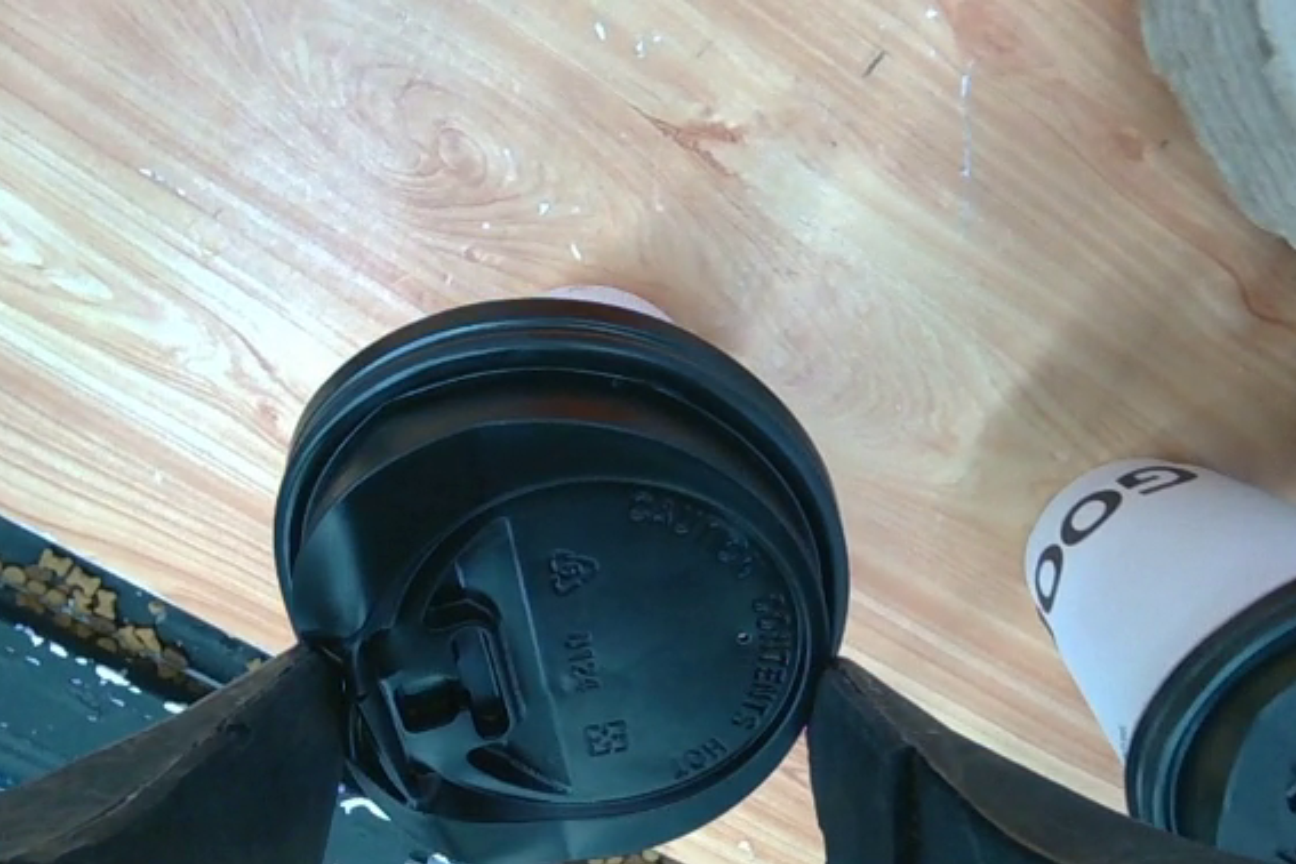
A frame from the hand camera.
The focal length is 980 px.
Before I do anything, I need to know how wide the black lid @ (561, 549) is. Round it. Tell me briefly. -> A grasp on the black lid @ (561, 549) requires a jaw opening of about 7 centimeters.
